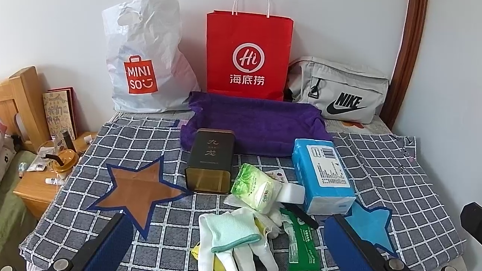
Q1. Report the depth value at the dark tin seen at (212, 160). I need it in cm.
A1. I'd say 39.4 centimetres.

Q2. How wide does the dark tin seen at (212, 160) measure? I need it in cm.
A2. Somewhere near 7.5 centimetres.

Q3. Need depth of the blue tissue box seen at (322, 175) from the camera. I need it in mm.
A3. I'd say 385 millimetres.

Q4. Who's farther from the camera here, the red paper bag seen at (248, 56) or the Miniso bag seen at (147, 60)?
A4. The more distant is the red paper bag.

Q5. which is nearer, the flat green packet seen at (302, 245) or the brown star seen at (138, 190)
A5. The flat green packet is closer to the camera.

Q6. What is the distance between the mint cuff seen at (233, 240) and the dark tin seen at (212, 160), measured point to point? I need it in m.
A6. approx 0.151 metres

